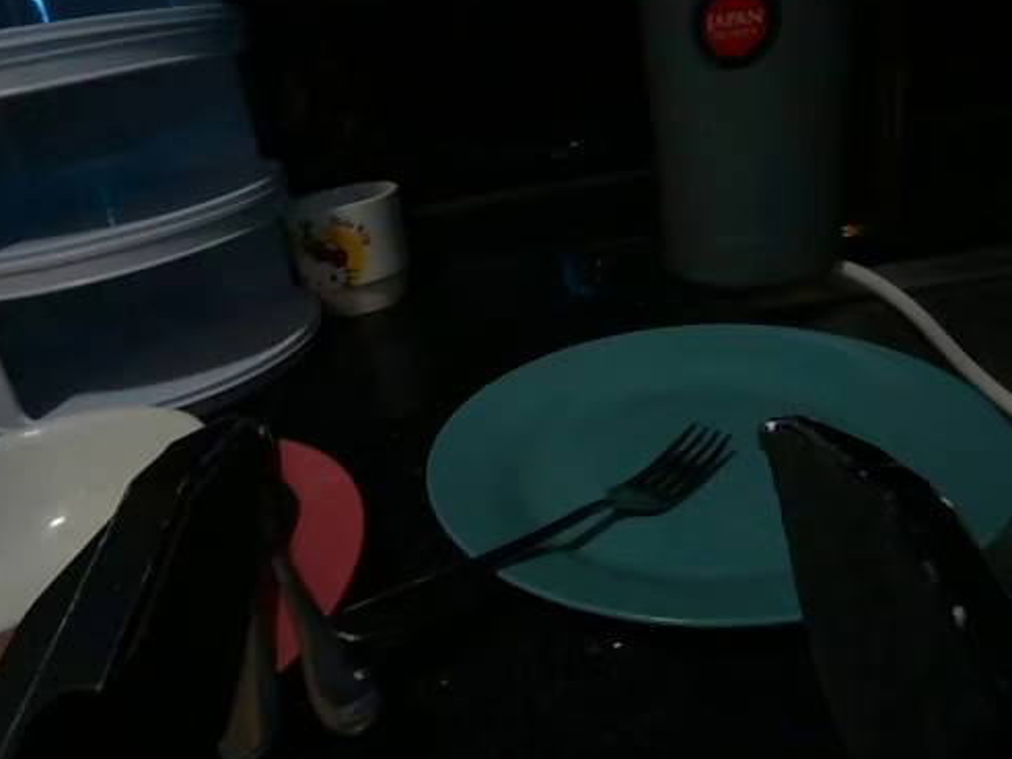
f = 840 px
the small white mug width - 0.077 meters.
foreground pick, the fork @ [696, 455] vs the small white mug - The fork.
